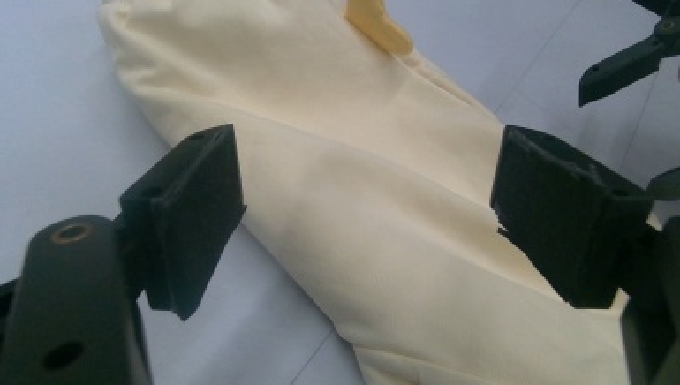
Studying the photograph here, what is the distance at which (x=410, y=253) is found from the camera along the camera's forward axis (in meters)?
0.17

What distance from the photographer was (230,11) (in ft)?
0.59

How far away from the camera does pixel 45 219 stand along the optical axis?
0.16m

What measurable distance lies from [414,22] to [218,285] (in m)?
0.24

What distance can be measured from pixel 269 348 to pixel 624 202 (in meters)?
0.14

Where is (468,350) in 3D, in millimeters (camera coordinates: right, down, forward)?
(54, 66, 161)

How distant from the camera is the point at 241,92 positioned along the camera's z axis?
0.19 m

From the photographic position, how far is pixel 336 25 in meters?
0.20

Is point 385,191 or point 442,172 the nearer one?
point 385,191

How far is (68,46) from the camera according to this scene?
20.9cm

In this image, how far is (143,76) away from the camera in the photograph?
0.567 feet

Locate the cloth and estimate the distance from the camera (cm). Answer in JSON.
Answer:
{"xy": [355, 195], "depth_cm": 17.5}

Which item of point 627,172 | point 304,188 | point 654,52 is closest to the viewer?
point 304,188

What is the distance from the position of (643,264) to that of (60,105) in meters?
0.24

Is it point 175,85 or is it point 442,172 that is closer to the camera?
point 175,85

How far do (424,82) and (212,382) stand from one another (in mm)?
191

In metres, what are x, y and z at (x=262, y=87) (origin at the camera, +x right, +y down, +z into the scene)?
(-0.039, -0.053, 0.192)

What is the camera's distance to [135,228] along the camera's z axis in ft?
0.24
